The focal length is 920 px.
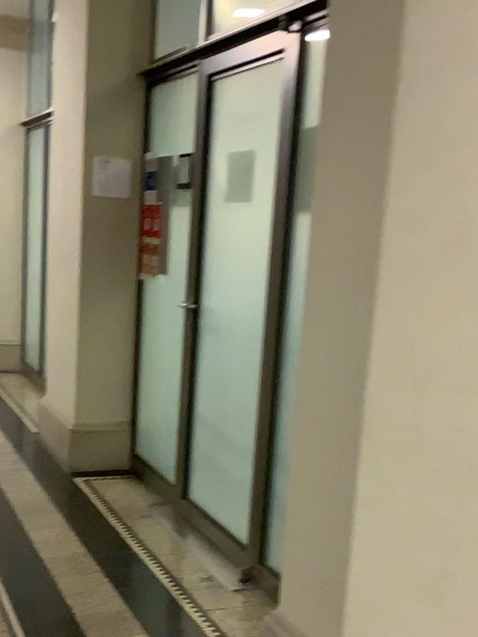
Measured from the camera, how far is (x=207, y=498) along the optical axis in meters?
4.35

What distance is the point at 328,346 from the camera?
255cm

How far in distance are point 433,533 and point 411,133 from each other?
65cm

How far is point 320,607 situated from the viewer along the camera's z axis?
256 centimetres

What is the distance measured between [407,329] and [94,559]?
8.36 ft

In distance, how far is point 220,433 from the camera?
425 centimetres

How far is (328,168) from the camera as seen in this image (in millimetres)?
2541

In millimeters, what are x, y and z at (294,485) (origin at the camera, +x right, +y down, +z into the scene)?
(194, 586, 3198)

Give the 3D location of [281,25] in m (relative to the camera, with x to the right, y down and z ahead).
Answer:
(0.15, -1.04, 3.38)

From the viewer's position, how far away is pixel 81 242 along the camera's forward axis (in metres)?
5.00

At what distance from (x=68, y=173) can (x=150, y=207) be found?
48 centimetres

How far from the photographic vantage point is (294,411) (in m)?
3.40

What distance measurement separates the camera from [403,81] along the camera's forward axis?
1.57 meters

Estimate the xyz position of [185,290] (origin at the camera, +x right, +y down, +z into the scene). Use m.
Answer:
(-0.27, -0.14, 4.66)

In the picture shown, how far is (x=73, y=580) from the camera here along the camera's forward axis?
3.47 meters
